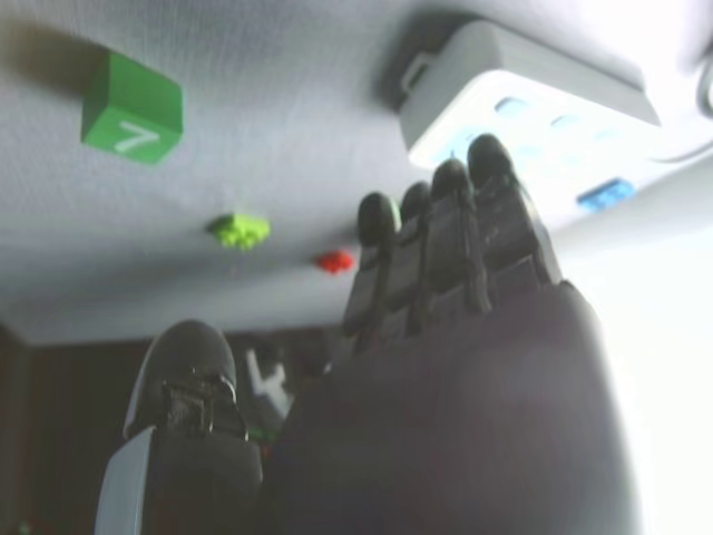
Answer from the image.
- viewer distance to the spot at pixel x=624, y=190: 355 mm
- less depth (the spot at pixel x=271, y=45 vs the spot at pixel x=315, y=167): The spot at pixel x=271, y=45
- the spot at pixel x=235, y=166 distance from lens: 209 mm
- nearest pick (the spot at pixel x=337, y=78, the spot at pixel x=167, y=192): The spot at pixel x=337, y=78
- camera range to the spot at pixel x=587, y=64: 186 mm
